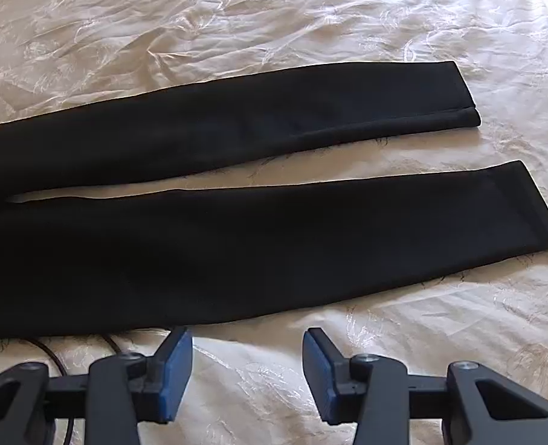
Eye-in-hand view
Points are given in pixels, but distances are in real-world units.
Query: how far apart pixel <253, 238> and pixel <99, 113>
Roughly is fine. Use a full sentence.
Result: Going straight from pixel <253, 238> to pixel <99, 113> covers 0.24 m.
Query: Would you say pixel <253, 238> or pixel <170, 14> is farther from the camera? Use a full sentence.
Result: Of pixel <253, 238> and pixel <170, 14>, the one sitting further away is pixel <170, 14>.
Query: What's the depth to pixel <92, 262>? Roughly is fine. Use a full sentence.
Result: The distance from the camera to pixel <92, 262> is 0.37 m.
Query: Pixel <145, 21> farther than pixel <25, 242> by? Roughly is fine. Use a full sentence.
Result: The distance from the camera to pixel <145, 21> minus the distance to pixel <25, 242> comes out to 0.19 m.
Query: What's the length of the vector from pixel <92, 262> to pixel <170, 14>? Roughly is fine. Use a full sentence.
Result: From pixel <92, 262> to pixel <170, 14> it is 0.39 m.
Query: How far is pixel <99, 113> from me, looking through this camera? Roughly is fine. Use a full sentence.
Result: From the lens, pixel <99, 113> is about 0.47 m away.
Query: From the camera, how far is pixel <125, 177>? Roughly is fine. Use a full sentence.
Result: Pixel <125, 177> appears at a camera distance of 0.42 m.
